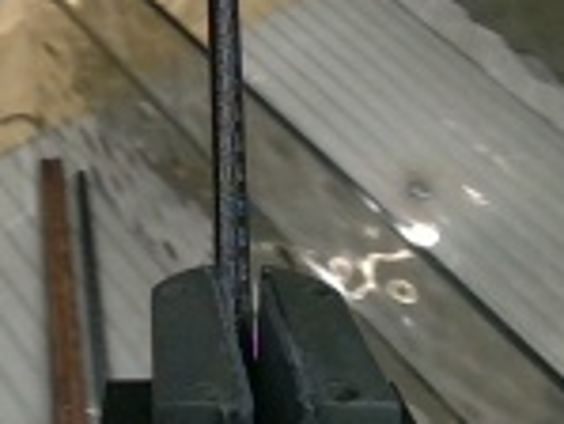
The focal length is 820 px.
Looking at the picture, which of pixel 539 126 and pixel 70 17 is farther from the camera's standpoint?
pixel 539 126

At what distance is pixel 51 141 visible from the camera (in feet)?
1.048

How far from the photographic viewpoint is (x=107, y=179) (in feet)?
1.007

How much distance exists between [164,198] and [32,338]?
0.216 feet

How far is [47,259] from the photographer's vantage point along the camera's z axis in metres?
0.286

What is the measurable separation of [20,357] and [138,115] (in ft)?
0.295

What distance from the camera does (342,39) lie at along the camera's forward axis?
0.381 meters

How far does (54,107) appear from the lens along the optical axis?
1.059ft

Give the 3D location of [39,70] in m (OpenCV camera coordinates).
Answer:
(-0.093, -0.054, 0.311)

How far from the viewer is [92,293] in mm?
284

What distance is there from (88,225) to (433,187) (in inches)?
5.40

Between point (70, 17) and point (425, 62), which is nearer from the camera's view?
point (70, 17)

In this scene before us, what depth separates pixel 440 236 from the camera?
32.6 cm

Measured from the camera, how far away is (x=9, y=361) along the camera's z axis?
10.39 inches

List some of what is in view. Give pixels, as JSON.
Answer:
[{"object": "thin black chopstick", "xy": [229, 115]}]

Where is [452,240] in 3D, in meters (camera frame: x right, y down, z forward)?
(0.064, 0.012, 0.327)

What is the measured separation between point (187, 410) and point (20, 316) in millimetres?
216

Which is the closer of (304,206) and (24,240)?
(304,206)
